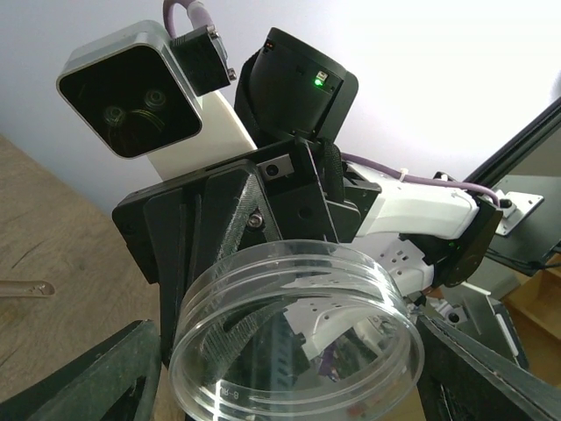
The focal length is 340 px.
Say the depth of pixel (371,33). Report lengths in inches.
That's 24.6 in.
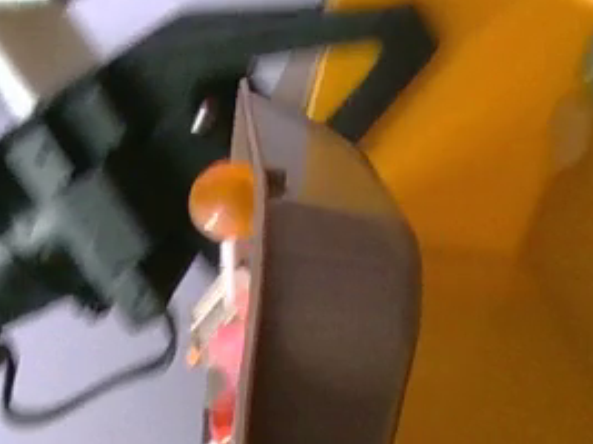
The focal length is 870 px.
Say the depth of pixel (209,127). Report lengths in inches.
That's 9.2 in.
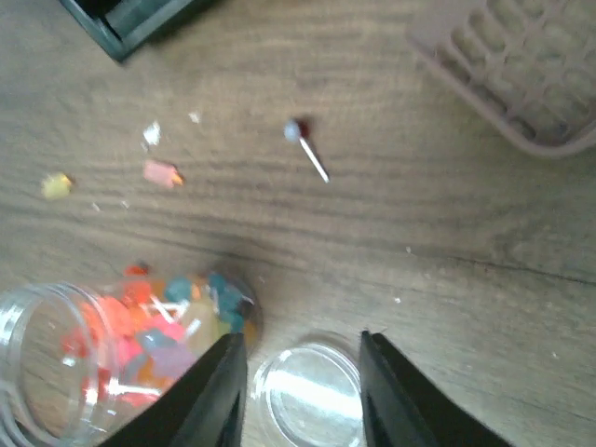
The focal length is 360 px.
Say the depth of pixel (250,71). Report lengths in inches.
That's 9.6 in.
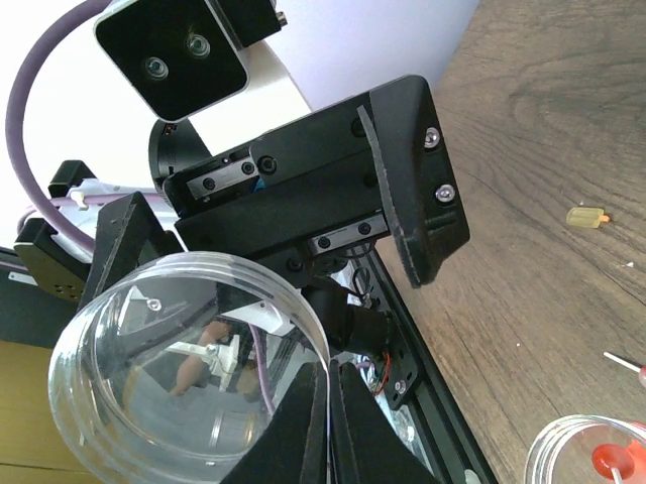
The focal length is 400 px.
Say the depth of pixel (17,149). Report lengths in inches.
That's 6.9 in.
